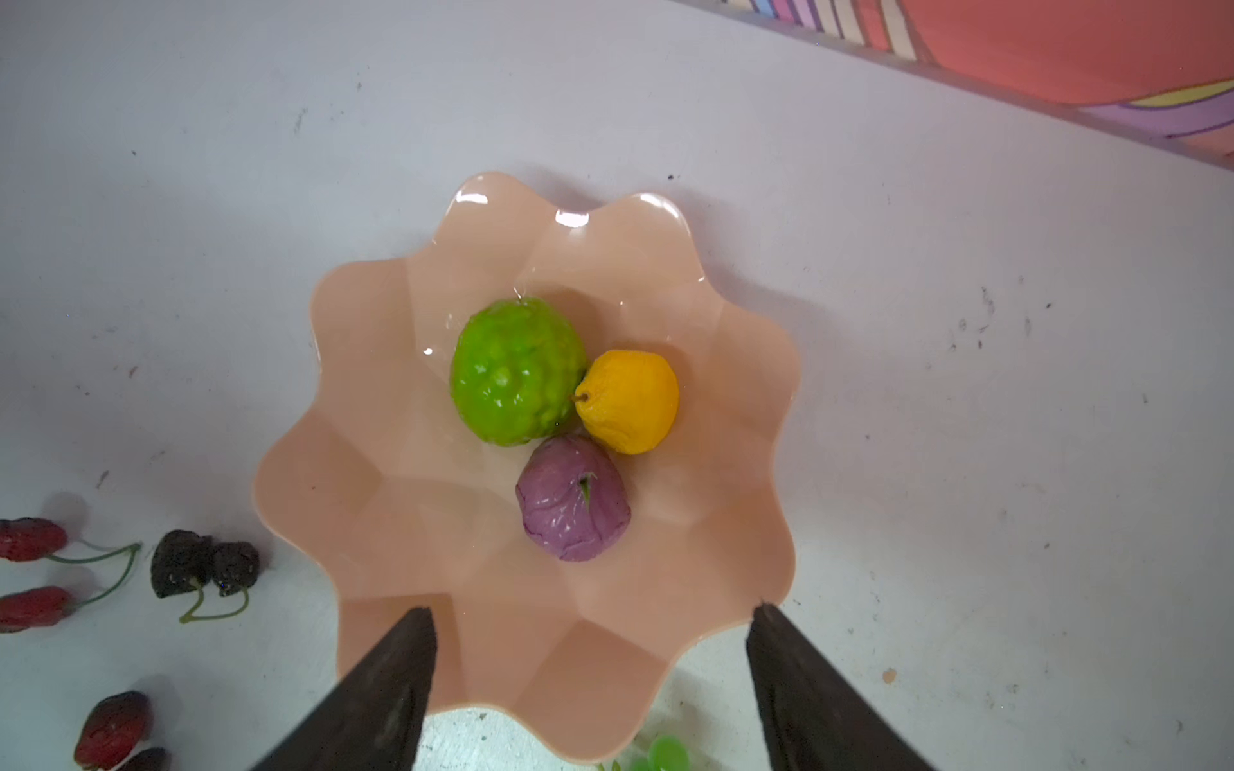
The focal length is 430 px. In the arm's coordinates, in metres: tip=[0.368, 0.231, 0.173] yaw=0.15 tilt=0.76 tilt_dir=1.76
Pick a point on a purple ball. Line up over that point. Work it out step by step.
Purple ball: at (572, 491)
Where the gripper would land: (598, 567)
Offset right in the image ≈ -0.011 m
Offset up in the image ≈ 0.034 m
Image right, in the arm's axes = (cos(yaw), sin(yaw)) = (cos(0.15), sin(0.15)) = (0.989, 0.149)
Image up, in the arm's axes = (-sin(yaw), cos(yaw)) = (-0.149, 0.989)
Move = offset right × image right + offset up × image up = -0.011 × (0.989, 0.149) + 0.034 × (-0.149, 0.989) = (-0.016, 0.032) m
Goal = tip + move = (0.368, 0.231) + (-0.016, 0.032) = (0.352, 0.263) m
Length of the move = √((-0.016)² + 0.032²) = 0.036 m
Lined up before the move (within 0.02 m)? 0.036 ≥ 0.02, so no
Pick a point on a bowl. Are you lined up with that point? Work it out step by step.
Bowl: at (379, 486)
Where the gripper would land: (598, 567)
Offset right in the image ≈ -0.117 m
Offset up in the image ≈ 0.039 m
Image right, in the arm's axes = (cos(yaw), sin(yaw)) = (cos(0.15), sin(0.15)) = (0.989, 0.149)
Image up, in the arm's axes = (-sin(yaw), cos(yaw)) = (-0.149, 0.989)
Move = offset right × image right + offset up × image up = -0.117 × (0.989, 0.149) + 0.039 × (-0.149, 0.989) = (-0.122, 0.021) m
Goal = tip + move = (0.368, 0.231) + (-0.122, 0.021) = (0.246, 0.252) m
Length of the move = √((-0.122)² + 0.021²) = 0.124 m
Lined up (within 0.02 m)? 0.124 ≥ 0.02, so no
